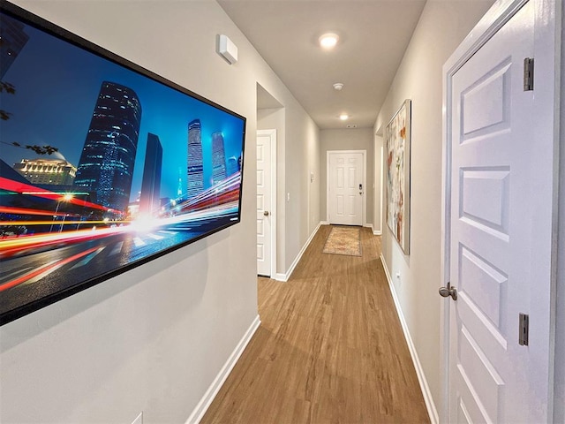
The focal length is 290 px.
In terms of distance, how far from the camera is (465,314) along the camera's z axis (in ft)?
4.00

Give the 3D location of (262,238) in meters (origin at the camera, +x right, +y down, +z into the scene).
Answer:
(-0.26, 0.35, 3.81)

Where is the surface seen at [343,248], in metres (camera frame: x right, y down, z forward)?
(1.12, 0.67, 5.34)

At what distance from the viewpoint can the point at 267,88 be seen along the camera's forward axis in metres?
2.81

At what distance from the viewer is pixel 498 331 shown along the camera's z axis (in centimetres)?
96

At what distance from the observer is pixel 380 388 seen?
1.90 metres

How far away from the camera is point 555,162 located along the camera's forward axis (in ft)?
2.20

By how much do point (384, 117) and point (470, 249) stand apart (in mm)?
3406

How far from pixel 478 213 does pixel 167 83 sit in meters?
1.28

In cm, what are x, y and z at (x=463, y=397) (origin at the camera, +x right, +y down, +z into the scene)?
(77, 78, 124)

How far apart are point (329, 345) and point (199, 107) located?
2.03 metres

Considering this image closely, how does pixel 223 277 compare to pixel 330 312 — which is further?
pixel 330 312

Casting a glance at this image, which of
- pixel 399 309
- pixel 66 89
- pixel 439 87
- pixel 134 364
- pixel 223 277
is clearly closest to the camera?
pixel 66 89

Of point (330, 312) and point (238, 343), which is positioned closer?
point (238, 343)

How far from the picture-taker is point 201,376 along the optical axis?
171 cm

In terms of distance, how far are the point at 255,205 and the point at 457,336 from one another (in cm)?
171

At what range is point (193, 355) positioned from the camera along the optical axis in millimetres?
1626

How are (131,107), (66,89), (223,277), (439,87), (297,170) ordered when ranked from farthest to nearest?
1. (297,170)
2. (223,277)
3. (439,87)
4. (131,107)
5. (66,89)

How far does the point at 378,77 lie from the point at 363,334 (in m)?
2.67

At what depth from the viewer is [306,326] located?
8.80ft

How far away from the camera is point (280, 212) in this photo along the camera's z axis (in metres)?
3.69

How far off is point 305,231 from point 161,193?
13.9 ft

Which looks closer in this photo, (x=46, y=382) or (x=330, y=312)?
(x=46, y=382)
